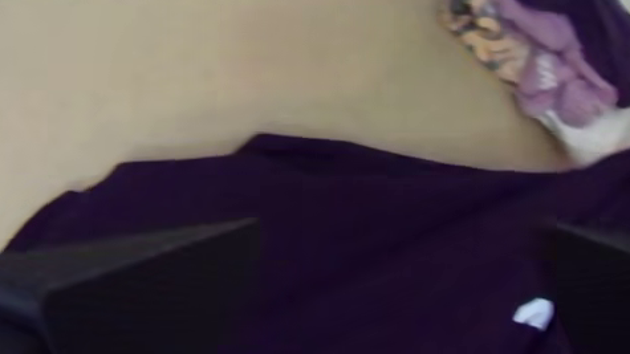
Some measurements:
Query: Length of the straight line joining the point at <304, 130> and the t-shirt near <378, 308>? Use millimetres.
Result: around 166 millimetres
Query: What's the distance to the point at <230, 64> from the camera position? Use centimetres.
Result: around 39.7 centimetres
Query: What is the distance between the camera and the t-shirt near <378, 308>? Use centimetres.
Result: around 36.3 centimetres
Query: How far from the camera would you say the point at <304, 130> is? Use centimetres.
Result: around 40.7 centimetres
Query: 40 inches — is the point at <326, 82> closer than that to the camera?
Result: yes
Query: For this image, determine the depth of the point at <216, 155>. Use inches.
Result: around 14.6 inches
